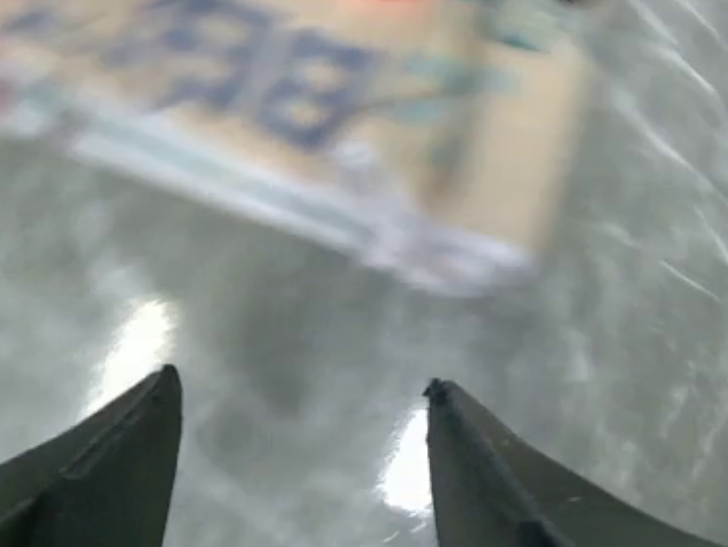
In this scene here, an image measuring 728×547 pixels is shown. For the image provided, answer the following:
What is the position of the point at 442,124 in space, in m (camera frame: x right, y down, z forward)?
(0.028, -0.054, 0.286)

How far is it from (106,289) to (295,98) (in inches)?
3.74

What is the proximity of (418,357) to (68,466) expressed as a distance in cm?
19.5

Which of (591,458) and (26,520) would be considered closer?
(26,520)

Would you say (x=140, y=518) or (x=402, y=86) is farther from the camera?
(x=402, y=86)

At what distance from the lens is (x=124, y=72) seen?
0.273 m

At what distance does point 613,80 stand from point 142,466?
0.240m

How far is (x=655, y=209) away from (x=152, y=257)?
7.30 inches

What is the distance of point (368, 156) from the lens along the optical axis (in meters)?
0.282

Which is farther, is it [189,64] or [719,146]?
[719,146]

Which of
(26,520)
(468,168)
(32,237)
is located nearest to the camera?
(26,520)

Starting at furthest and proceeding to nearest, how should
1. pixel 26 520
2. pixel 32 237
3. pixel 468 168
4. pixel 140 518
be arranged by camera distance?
pixel 468 168 > pixel 32 237 > pixel 140 518 > pixel 26 520

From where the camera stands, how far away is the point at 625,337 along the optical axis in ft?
0.956

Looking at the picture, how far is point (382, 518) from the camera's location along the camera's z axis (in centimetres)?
27.7

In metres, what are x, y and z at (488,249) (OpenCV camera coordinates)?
(0.045, -0.008, 0.286)

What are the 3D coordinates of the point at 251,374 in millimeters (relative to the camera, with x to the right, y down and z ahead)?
(-40, 36, 274)

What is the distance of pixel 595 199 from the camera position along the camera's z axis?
11.51 inches

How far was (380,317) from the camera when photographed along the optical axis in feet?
0.919

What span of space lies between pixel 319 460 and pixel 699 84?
0.199 metres

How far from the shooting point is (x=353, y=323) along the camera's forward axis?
0.915ft

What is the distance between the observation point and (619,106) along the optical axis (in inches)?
11.62

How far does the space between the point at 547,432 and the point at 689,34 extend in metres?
0.159

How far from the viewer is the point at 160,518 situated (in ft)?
0.435
